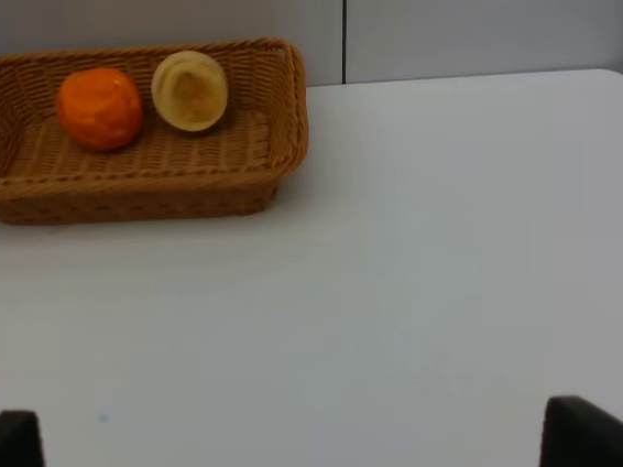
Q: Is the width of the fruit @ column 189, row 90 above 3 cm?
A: Yes.
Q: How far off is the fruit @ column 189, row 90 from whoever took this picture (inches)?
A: 22.1 in.
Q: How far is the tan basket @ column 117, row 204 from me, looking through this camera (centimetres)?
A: 51.1 cm.
